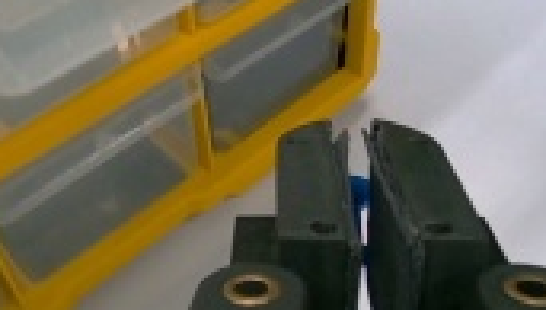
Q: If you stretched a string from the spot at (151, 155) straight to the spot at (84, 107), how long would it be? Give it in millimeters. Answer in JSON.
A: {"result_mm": 67}
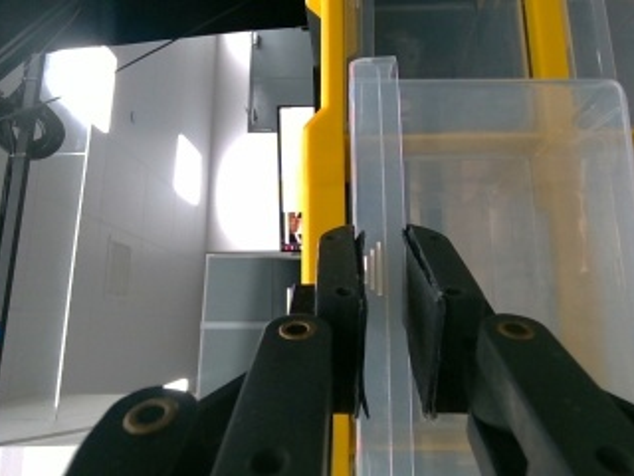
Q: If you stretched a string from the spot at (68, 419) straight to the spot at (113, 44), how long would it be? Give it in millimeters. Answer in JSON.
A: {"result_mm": 1470}
